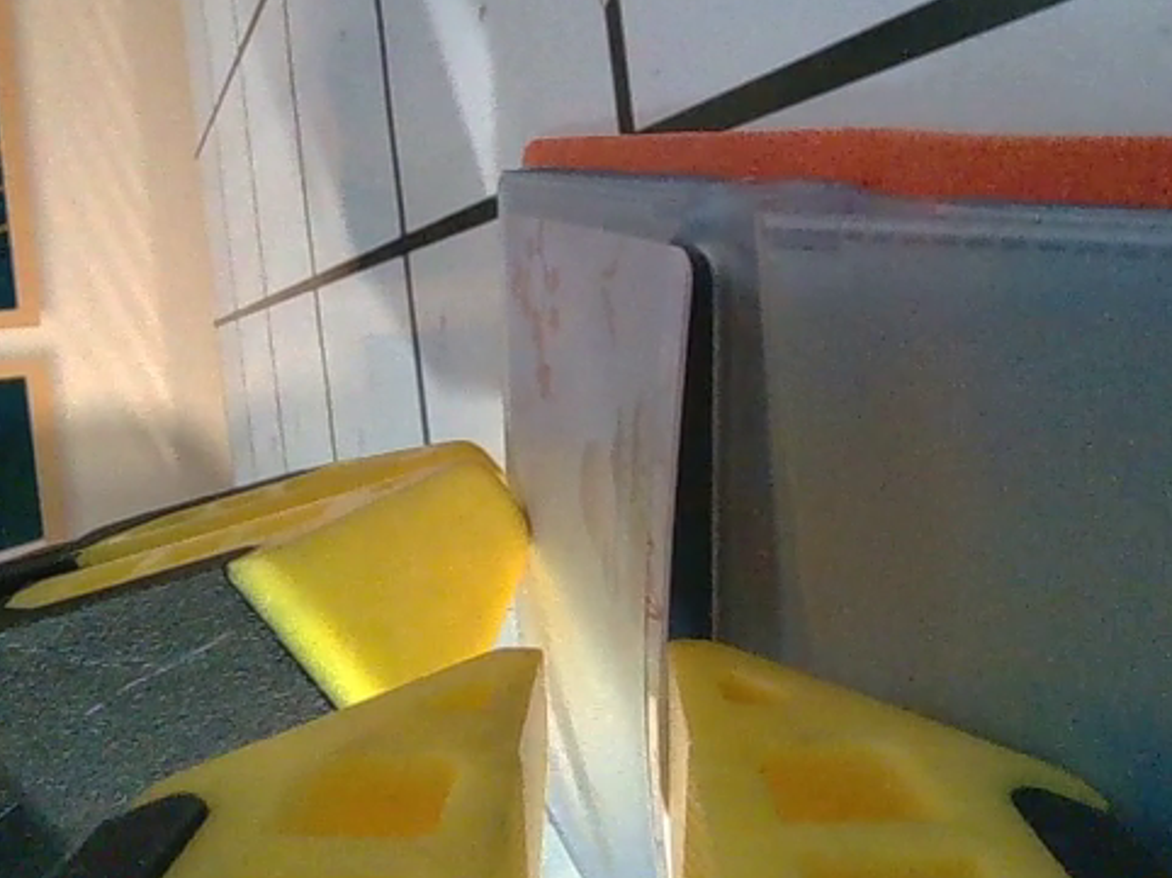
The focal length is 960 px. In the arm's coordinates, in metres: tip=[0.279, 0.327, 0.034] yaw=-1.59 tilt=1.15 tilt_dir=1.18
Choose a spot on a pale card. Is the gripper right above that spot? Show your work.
Pale card: pixel (592, 477)
Spot straight below the gripper: (783, 648)
Offset right in the image ≈ -0.018 m
Offset up in the image ≈ 0.017 m
Image right, in the arm's axes = (cos(yaw), sin(yaw)) = (cos(-1.59), sin(-1.59)) = (-0.019, -1.000)
Image up, in the arm's axes = (-sin(yaw), cos(yaw)) = (1.000, -0.019)
Move = offset right · image right + offset up · image up = -0.018 · (-0.019, -1.000) + 0.017 · (1.000, -0.019) = (0.017, 0.018) m
Goal = tip + move = (0.279, 0.327) + (0.017, 0.018) = (0.296, 0.345) m
Distance to move = √(0.017² + 0.018²) = 0.025 m
Lined up (within 0.02 m)? 0.025 ≥ 0.02, so no
